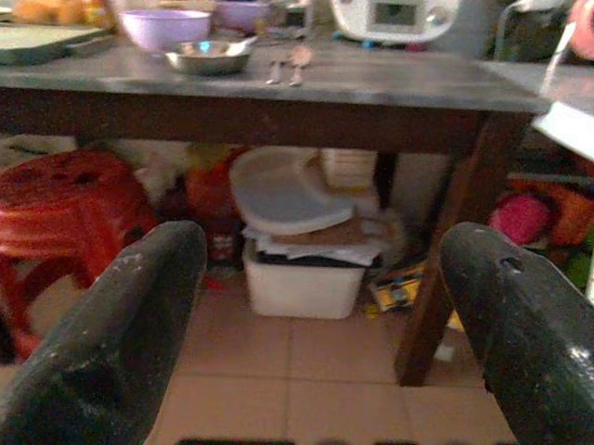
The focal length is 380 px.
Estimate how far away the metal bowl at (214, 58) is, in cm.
51.1
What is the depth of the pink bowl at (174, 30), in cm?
56.5
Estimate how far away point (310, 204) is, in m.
0.96
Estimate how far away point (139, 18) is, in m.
0.56
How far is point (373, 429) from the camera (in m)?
0.81
